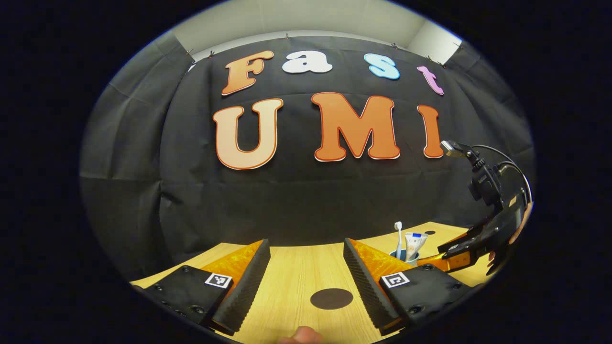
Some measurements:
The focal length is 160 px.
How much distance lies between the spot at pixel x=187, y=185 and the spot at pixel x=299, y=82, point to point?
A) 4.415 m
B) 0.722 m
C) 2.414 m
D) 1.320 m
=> B) 0.722 m
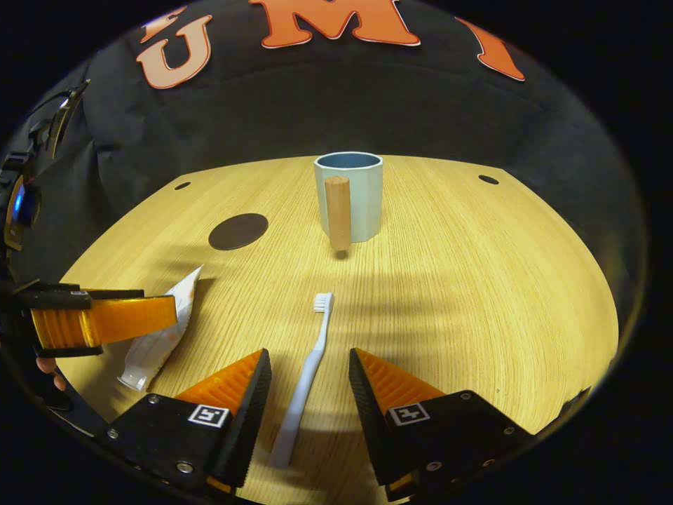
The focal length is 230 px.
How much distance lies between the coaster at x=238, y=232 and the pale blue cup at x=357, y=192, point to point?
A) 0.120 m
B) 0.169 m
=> B) 0.169 m
